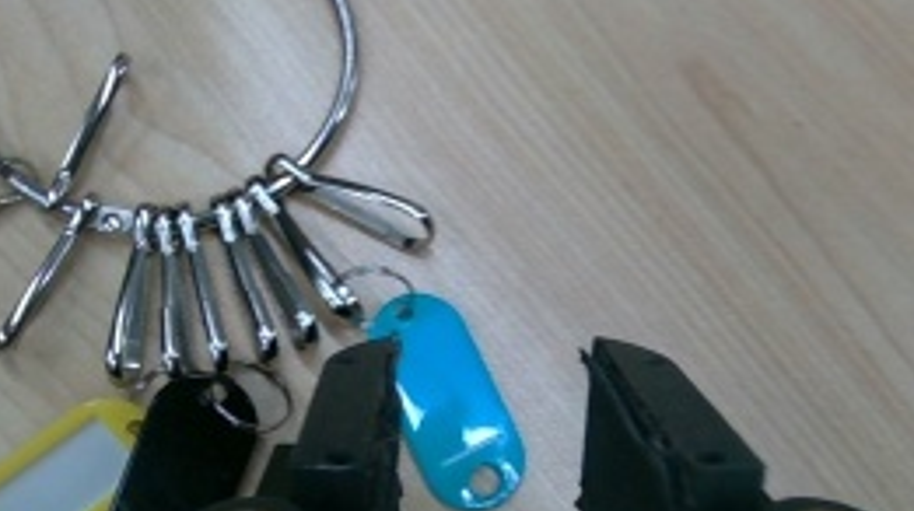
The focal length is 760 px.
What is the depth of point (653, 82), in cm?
17.7
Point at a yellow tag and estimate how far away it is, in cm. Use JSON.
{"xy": [29, 505], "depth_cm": 15.2}
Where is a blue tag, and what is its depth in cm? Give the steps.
Pixel: (464, 439)
Edges: (397, 298), (493, 505)
Size in pixels = √((493 − 397)² + (505 − 298)²) = 228 px
Actual size ≈ 4.8 cm
Distance = focal length × actual size ÷ size in pixels = 760 × 4.8 ÷ 228 = 16.0 cm
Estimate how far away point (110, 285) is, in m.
0.16
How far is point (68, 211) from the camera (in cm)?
16.1
